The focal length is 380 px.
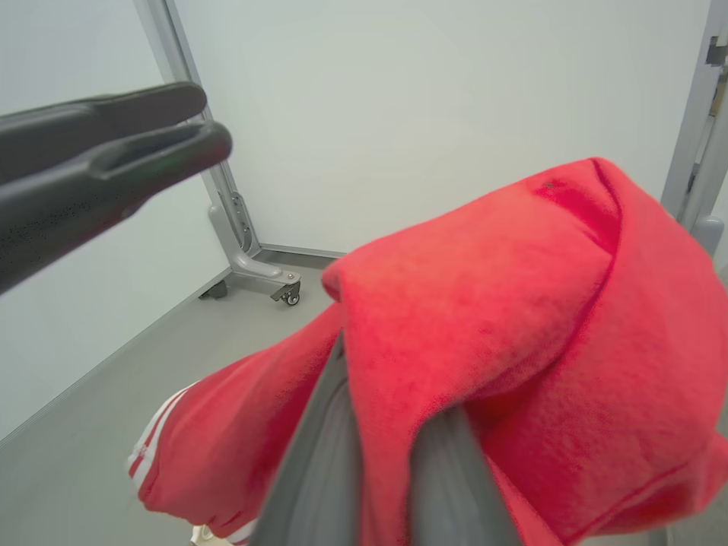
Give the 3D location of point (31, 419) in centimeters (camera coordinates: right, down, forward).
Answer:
(-61.1, 26.9, 67.0)

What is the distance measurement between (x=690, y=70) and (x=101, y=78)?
960 millimetres

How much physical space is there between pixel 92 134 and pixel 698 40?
0.71 m

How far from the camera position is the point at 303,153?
862 mm

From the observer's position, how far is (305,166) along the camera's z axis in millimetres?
877

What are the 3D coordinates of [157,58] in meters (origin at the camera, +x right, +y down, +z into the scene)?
(-0.417, -0.435, 0.744)

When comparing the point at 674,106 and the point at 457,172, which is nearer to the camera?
the point at 674,106

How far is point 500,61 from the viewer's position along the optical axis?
601 mm

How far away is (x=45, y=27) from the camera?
1.917 ft

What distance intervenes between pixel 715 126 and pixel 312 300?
2.741ft

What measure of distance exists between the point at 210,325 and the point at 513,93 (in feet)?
2.77

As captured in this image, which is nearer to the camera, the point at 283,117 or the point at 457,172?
the point at 457,172

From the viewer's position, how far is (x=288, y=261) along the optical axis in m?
1.12

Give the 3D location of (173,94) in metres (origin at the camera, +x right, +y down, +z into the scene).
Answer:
(-0.067, -0.063, 0.131)

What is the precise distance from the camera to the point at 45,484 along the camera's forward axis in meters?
0.65

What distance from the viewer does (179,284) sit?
87.9 centimetres

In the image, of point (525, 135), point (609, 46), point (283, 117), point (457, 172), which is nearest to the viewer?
point (609, 46)

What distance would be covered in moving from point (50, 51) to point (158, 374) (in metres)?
0.64

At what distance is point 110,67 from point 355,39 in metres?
0.46

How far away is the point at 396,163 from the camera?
776 millimetres

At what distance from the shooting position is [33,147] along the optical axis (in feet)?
0.40

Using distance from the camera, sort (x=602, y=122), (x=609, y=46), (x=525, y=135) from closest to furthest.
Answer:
1. (x=609, y=46)
2. (x=602, y=122)
3. (x=525, y=135)
